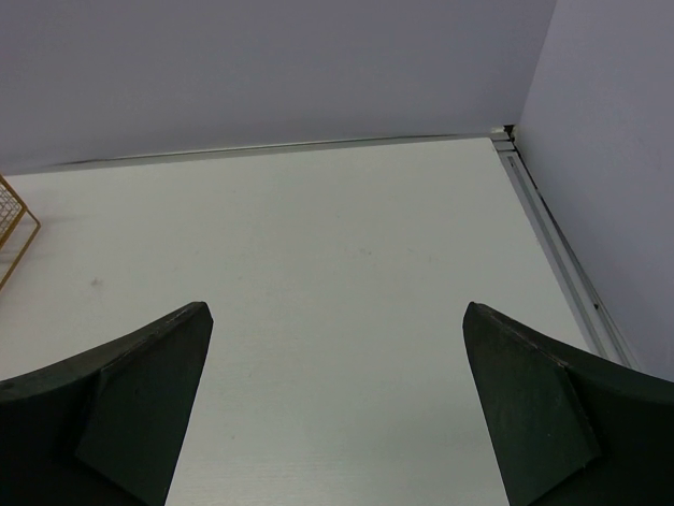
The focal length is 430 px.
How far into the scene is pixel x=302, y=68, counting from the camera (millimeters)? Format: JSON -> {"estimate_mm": 665}
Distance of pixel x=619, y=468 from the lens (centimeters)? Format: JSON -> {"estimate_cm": 6.7}
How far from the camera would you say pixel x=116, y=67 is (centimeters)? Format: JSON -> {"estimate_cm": 64.8}
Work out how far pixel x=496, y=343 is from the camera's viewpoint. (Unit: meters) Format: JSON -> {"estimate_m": 0.119}
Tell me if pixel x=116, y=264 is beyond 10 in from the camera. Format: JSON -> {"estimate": true}
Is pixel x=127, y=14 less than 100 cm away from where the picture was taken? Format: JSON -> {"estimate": true}
